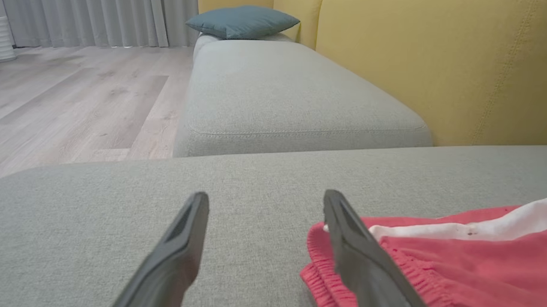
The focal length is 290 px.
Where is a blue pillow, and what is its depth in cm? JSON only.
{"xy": [249, 22], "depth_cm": 153.1}
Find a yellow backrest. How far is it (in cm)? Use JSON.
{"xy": [489, 35], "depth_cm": 53.8}
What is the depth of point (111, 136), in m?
1.295
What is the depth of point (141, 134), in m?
1.329
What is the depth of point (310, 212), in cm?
28.7
